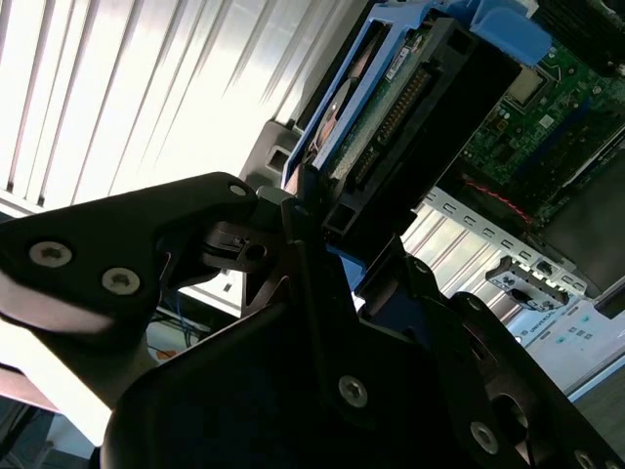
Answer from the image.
Need to know if the spot at [141, 276] is further from the camera than the spot at [394, 258]. Answer yes or no.

No

How far away does the spot at [582, 145] sit from the point where this was shot?

39.4 cm

Say the depth of the spot at [251, 392].

6.6 cm

Looking at this photo, is the spot at [614, 212] or the spot at [504, 203] farther from where the picture was taken?

The spot at [614, 212]

Checking: how far is the spot at [582, 145] from the spot at [251, 392]?

45.3 cm

From the camera, how far is the spot at [305, 191]?

13.9 cm

how far between the spot at [305, 191] and the spot at [504, 203]

25.0 cm

